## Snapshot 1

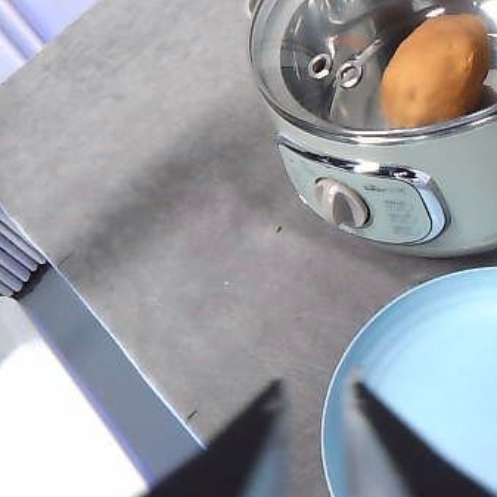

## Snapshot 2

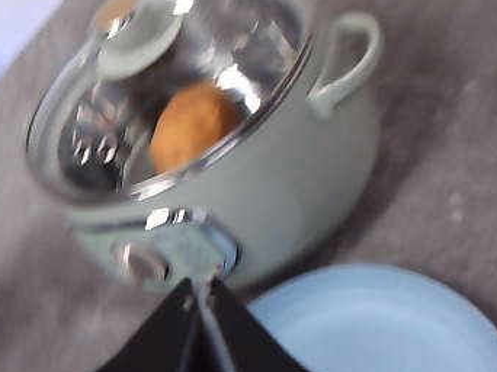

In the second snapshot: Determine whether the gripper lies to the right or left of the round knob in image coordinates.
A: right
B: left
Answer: A
